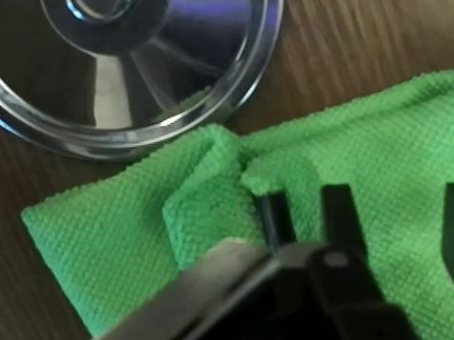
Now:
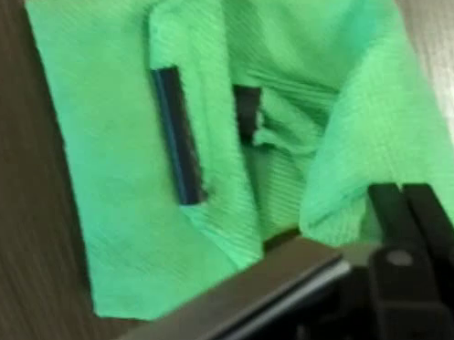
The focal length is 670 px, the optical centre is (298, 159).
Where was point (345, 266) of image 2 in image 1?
on the gripper
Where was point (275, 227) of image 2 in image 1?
out of view
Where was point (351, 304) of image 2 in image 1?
on the gripper
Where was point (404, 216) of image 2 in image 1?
on the gripper
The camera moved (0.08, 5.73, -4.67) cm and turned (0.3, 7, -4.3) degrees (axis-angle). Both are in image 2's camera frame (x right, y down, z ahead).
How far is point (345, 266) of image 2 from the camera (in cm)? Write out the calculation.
In image 1: it moves with the camera, so can't triangulate
Depth by eye: about 12.1 cm
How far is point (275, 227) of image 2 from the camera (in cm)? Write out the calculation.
In image 1: out of view, so can't triangulate
Depth by eye: about 25.2 cm
